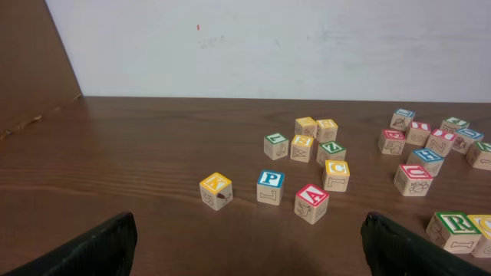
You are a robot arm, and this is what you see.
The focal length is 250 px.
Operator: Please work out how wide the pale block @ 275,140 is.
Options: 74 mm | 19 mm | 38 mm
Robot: 38 mm
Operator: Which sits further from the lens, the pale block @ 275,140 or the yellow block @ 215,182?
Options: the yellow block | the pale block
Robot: the pale block
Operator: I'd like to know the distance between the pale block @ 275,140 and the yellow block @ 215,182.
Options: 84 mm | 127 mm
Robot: 127 mm
